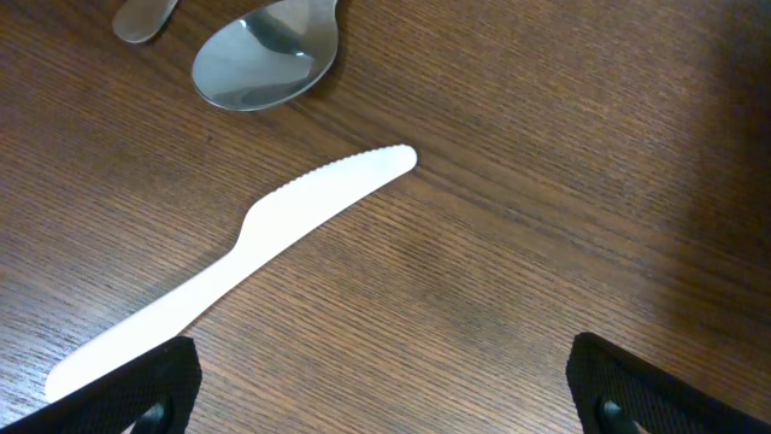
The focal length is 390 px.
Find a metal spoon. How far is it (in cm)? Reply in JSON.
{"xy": [263, 59], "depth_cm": 15.0}
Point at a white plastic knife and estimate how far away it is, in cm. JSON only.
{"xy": [306, 203], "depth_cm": 16.0}
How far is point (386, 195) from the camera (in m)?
0.163
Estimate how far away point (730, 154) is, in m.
0.162
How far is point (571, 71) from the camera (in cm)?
16.5
